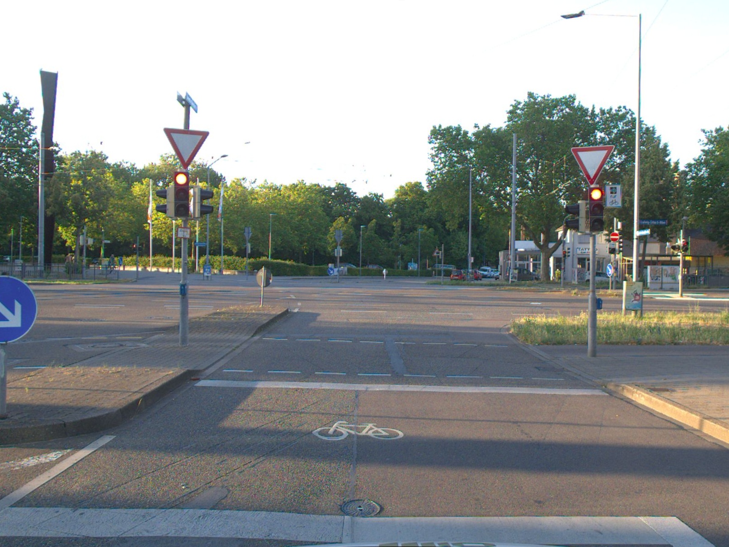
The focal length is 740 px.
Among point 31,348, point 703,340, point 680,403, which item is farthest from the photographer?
point 703,340

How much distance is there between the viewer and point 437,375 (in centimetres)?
1129

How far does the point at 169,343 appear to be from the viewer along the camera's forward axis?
48.1 feet

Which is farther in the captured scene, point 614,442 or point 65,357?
point 65,357

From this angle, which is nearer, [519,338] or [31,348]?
[31,348]

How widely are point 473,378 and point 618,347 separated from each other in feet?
18.5

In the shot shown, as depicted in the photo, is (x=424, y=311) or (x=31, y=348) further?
(x=424, y=311)

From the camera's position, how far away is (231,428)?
23.8ft

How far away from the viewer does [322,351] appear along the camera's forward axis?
13820 mm

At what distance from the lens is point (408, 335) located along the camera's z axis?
681 inches

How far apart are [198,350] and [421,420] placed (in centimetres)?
685

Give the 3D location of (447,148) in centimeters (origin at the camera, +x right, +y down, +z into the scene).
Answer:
(749, -1081, 6637)

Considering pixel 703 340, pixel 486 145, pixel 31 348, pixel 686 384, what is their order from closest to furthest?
pixel 686 384 < pixel 31 348 < pixel 703 340 < pixel 486 145

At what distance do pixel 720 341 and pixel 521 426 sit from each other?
10841mm

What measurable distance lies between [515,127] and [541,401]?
56.3 meters

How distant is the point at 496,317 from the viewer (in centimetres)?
2384

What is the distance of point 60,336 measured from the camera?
53.8 ft

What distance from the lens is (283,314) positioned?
21890mm

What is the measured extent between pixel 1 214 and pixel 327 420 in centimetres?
7054

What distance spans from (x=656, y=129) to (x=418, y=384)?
2189 inches

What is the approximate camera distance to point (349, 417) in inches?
315

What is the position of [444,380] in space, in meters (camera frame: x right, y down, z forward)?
(1.19, 1.51, 10.89)

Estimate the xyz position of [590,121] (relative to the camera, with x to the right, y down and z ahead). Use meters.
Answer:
(21.70, -13.95, 69.60)
